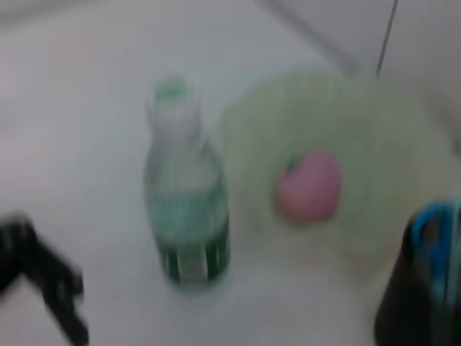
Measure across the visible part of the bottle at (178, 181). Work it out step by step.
Actual span ≈ 5.7 cm
Edge pixels: (144, 187), (224, 175)
Span in pixels = √((224 - 144)² + (187 - 175)²) = 81 px
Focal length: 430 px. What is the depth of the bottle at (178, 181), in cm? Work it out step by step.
Depth = focal length × actual span / span in pixels = 430 × 5.7 / 81 = 30.3 cm
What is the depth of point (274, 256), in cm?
41.0
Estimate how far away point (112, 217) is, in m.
0.446
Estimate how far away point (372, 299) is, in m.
0.379
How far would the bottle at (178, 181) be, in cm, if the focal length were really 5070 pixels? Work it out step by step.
Depth = focal length × actual span / span in pixels = 5070 × 5.7 / 81 = 356.8 cm
